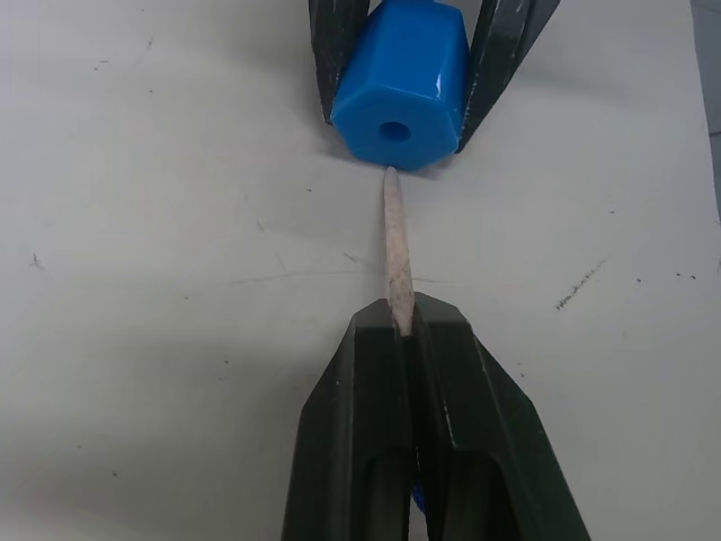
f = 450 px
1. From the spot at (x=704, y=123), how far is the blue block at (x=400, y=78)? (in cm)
10.7 centimeters
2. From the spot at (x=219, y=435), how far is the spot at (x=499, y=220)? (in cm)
8.3 centimeters
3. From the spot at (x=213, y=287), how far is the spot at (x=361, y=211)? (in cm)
3.9 centimeters
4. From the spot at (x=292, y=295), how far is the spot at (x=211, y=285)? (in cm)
1.8 centimeters
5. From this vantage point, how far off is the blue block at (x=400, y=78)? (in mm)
93 millimeters
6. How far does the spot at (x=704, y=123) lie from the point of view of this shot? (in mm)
136 millimeters
